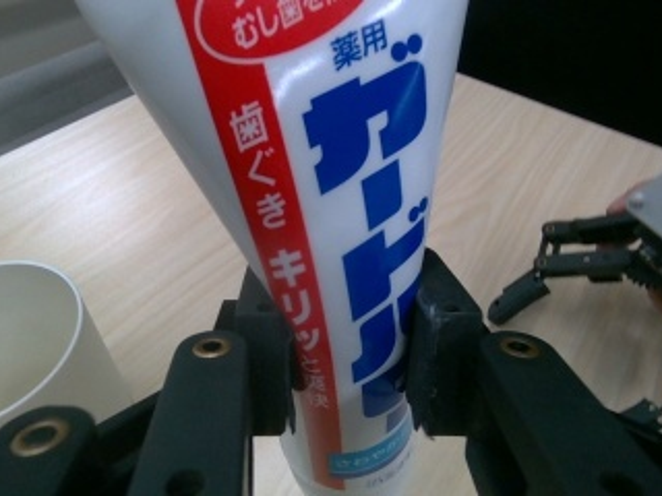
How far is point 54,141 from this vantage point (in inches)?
15.59

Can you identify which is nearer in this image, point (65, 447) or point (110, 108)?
point (65, 447)

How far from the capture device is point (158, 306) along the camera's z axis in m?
0.292

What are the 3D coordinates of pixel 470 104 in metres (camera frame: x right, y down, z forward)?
(0.149, -0.155, 0.495)

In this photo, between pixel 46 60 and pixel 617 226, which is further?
pixel 46 60

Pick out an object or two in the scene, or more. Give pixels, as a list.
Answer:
- toothpaste tube (346,207)

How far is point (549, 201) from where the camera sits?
0.397 metres

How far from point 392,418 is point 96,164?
375 mm

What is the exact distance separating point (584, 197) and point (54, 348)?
0.417 meters

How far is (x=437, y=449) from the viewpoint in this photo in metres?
0.249

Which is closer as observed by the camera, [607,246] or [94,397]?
[94,397]

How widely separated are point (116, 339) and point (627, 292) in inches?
13.85

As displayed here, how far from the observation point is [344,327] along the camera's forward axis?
7.8 centimetres

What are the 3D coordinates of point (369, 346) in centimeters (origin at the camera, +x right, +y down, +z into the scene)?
(0.7, 1.8, 8.2)

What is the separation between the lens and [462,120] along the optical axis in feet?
1.545

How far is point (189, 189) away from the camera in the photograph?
37.0 cm

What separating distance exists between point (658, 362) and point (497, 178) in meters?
0.186

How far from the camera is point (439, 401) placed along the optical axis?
81 millimetres
